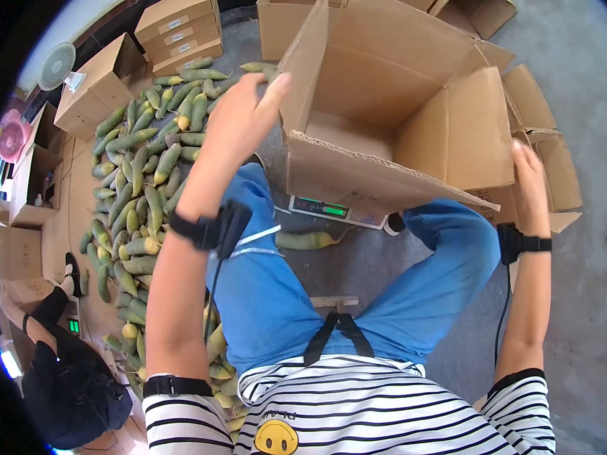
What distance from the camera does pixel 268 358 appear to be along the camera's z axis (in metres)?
0.364

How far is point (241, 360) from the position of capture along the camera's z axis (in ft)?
1.244

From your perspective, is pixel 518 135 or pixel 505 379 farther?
pixel 518 135

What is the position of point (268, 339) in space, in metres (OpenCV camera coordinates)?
(-0.064, 0.186, 0.360)

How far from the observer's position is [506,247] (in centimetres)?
27.0

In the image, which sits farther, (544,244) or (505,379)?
(544,244)

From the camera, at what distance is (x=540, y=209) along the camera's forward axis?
7.92 inches

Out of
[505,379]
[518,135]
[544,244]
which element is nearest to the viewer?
[505,379]

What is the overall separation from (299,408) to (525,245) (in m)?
0.388

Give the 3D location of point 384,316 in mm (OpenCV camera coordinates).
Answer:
(156, 176, 414)

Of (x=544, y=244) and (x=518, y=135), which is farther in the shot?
(x=518, y=135)

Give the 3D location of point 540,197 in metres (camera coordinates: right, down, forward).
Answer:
(0.334, -0.049, 0.202)

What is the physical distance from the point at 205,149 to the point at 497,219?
2.892ft

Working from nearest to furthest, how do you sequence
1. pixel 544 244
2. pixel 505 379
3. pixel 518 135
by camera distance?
pixel 505 379, pixel 544 244, pixel 518 135

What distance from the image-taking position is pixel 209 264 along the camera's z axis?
297mm

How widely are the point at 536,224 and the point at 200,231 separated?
426 millimetres

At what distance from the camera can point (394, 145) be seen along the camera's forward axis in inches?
26.61

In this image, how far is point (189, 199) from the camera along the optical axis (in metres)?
0.200

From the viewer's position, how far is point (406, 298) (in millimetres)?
408

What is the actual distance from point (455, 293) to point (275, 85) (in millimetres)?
444

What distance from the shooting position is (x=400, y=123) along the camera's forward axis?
61.7 cm

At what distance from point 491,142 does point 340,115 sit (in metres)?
0.463

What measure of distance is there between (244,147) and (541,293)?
1.390 ft
